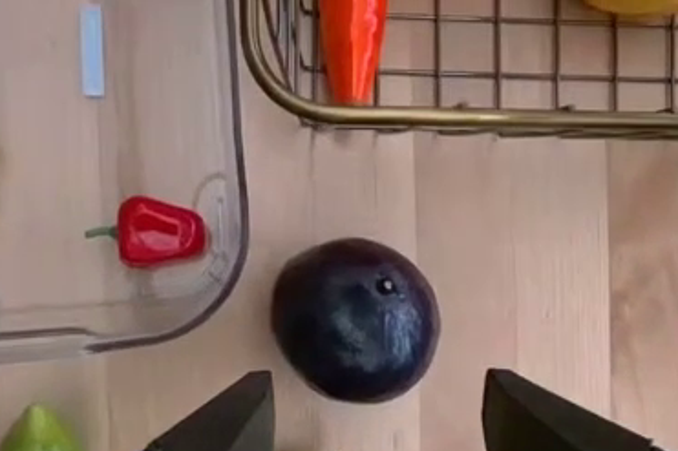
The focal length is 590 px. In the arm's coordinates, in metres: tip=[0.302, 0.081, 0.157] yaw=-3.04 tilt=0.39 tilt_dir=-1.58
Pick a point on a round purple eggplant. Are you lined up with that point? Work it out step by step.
Round purple eggplant: pixel (357, 318)
Spot straight below the gripper: (332, 371)
Error right in the image ≈ 0.009 m
Error up in the image ≈ 0.020 m
Image right, in the arm's axes = (cos(yaw), sin(yaw)) = (cos(-3.04), sin(-3.04)) = (-0.995, -0.101)
Image up, in the arm's axes = (-sin(yaw), cos(yaw)) = (0.101, -0.995)
Move = error right × image right + error up × image up = 0.009 × (-0.995, -0.101) + 0.020 × (0.101, -0.995) = (-0.007, -0.021) m
Goal = tip + move = (0.302, 0.081) + (-0.007, -0.021) = (0.295, 0.060) m
Distance to move = √((-0.007)² + (-0.021)²) = 0.022 m
Lined up (within 0.02 m)? 0.022 ≥ 0.02, so no
